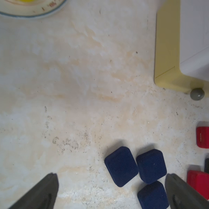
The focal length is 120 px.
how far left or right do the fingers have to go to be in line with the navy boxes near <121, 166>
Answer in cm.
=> right 2.5 cm
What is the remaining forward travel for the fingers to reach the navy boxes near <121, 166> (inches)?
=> 3.7 in
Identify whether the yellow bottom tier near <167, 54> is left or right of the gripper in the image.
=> right
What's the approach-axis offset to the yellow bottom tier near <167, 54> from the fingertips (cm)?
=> 21.8 cm
